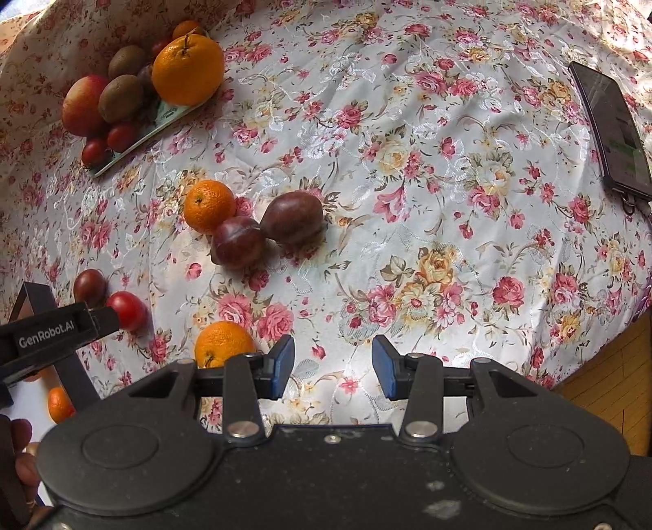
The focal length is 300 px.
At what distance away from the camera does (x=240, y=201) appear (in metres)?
0.22

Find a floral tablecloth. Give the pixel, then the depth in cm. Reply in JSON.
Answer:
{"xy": [408, 171], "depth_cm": 20.7}

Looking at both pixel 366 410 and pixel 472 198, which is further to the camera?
pixel 472 198

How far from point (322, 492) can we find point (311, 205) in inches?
6.48

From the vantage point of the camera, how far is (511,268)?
0.19m

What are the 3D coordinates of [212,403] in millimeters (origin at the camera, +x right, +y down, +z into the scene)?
(-91, 100, 197)

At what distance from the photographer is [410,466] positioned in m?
0.05

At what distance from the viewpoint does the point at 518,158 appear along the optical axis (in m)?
0.20

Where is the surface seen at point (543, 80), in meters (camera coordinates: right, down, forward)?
(0.204, -0.184, 0.203)

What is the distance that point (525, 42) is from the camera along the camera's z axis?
211 millimetres

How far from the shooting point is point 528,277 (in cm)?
18.7

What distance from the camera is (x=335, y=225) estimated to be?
0.21 m

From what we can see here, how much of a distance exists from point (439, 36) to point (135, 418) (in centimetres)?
34.5

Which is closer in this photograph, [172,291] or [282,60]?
[172,291]

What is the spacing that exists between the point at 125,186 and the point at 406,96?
26.9 cm

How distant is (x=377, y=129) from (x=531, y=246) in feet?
0.47

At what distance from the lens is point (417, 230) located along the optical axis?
20.0cm

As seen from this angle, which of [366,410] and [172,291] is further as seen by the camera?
[172,291]

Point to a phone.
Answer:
(611,126)
